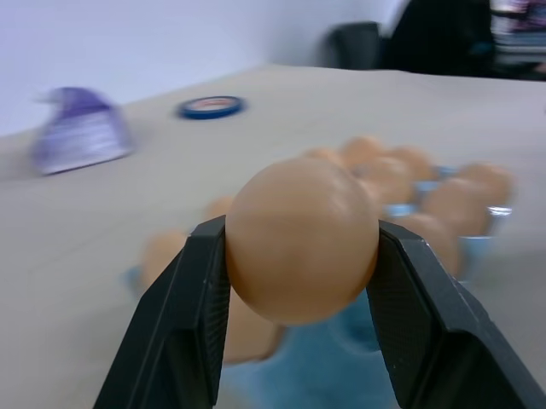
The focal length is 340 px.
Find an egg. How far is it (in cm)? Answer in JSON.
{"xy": [302, 226], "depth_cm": 8.1}
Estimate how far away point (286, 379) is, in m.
0.127
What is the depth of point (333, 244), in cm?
8.0
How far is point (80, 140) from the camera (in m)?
0.398
